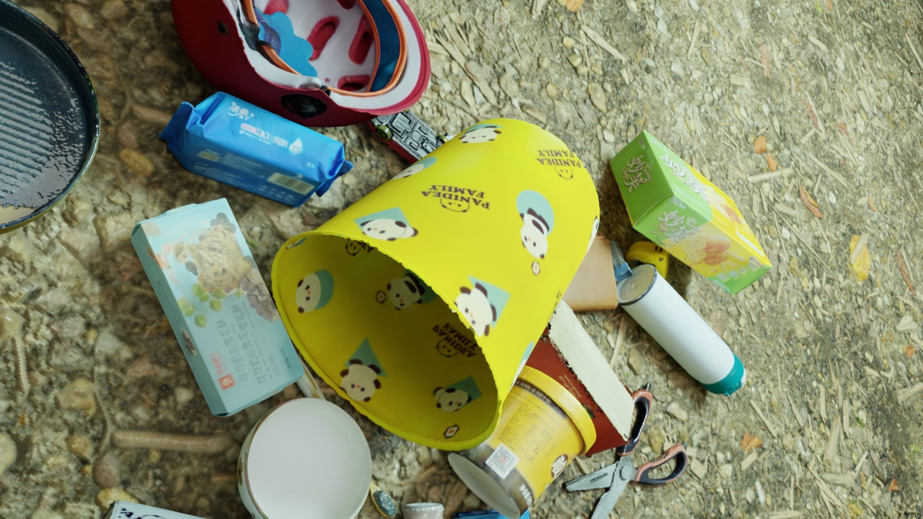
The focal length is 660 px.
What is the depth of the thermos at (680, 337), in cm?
89.8
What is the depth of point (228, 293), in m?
0.541
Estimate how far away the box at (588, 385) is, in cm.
74.5
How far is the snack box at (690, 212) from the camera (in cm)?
90.6
